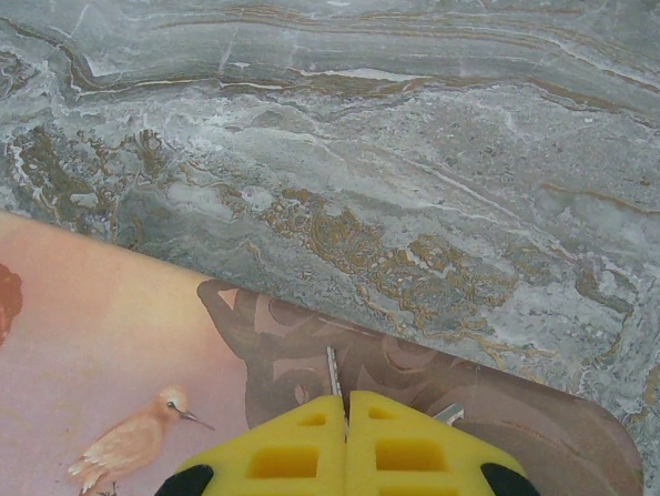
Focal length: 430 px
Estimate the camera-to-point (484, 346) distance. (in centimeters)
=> 18.3 cm.
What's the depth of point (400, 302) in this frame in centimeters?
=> 19.4 cm.
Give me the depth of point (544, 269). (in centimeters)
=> 19.2 cm.
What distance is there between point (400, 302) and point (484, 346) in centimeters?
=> 4.0 cm.
